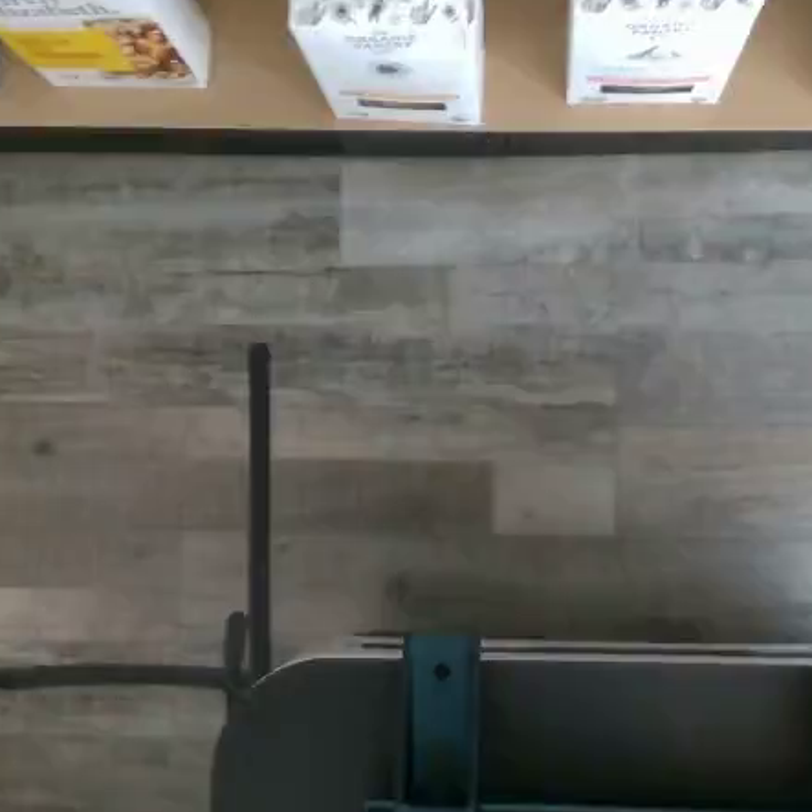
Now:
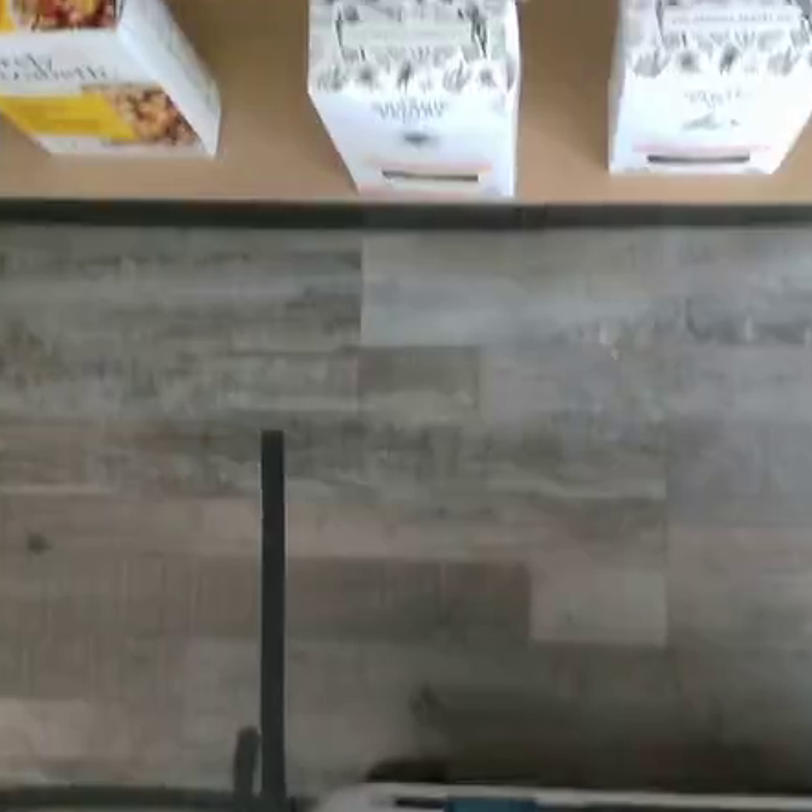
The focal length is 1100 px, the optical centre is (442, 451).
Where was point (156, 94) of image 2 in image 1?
[152, 28]
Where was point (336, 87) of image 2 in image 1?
[314, 20]
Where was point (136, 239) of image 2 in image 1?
[131, 165]
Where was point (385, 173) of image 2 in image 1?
[360, 102]
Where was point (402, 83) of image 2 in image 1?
[373, 17]
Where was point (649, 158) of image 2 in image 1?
[602, 88]
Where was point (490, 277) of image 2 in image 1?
[458, 202]
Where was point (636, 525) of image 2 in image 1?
[590, 428]
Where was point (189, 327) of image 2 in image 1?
[181, 247]
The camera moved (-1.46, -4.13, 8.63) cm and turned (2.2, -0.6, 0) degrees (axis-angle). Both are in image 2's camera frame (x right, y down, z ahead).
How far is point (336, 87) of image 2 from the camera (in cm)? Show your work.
Match in image 1: (314, 20)
Lens distortion: small
Without the rotation = (314, 20) rotated by (-2.2, 0.6, 0) degrees = (327, 68)
Parallax in y = 68 - 87 = -19 px
Pixels from centre = 68 - 451 = -383 px
Depth = (focal length * move down - pixels from centre * move ahead) / parallax = (1100 * (-4.13) - (-383) * 8.63) / (-19) = (-4543 - (-3305.29)) / (-19) = -1237.71 / (-19) = 65.1 cm
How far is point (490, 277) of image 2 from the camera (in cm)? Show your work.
Match in image 1: (458, 202)
Lens distortion: small
Without the rotation = (458, 202) rotated by (-2.2, 0.6, 0) degrees = (469, 246)
Parallax in y = 246 - 277 = -31 px
Pixels from centre = 246 - 451 = -205 px
Depth = (focal length * move down - pixels from centre * move ahead) / parallax = (1100 * (-4.13) - (-205) * 8.63) / (-31) = (-4543 - (-1769.15)) / (-31) = -2773.85 / (-31) = 89.5 cm
